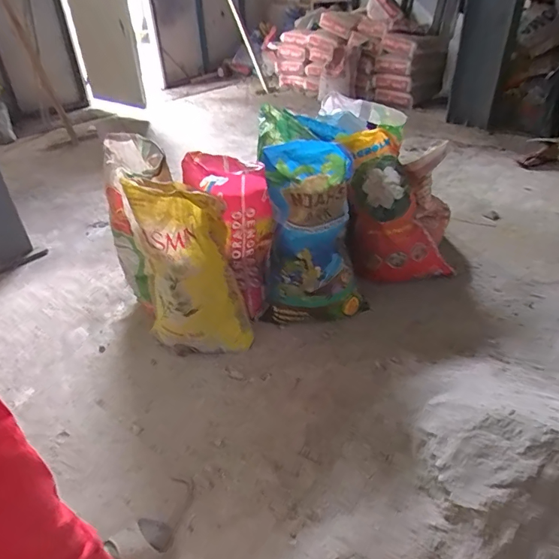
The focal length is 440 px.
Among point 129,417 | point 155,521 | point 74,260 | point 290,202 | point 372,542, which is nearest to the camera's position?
point 372,542

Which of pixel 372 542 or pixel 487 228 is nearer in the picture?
pixel 372 542

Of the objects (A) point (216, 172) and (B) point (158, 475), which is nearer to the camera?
(B) point (158, 475)

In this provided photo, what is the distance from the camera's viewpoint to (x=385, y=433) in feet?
3.55

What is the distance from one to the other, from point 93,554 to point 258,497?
2.168ft

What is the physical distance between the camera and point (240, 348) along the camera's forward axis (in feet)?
4.75

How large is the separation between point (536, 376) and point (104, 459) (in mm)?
1204

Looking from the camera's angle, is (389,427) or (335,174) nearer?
(389,427)

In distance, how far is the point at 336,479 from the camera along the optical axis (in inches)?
40.77

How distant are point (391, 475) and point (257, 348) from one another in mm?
593

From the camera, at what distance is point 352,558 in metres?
0.89

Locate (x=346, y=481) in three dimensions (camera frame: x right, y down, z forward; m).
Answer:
(0.157, 0.472, 1.022)

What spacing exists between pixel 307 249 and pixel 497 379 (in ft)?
2.15

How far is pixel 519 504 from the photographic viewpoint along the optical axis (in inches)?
30.40

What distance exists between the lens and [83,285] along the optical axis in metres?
1.83

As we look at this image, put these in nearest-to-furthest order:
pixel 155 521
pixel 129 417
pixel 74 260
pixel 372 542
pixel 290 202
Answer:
pixel 372 542 < pixel 155 521 < pixel 129 417 < pixel 290 202 < pixel 74 260

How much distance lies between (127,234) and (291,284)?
0.57m

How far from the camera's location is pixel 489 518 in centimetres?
78.9

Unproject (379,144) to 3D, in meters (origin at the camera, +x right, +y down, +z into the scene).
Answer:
(0.355, -0.481, 1.563)

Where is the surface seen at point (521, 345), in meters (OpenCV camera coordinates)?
(0.796, 0.219, 1.443)

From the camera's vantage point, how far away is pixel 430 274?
1.69 meters

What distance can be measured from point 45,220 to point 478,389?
2188 millimetres

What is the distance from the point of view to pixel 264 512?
1.00m
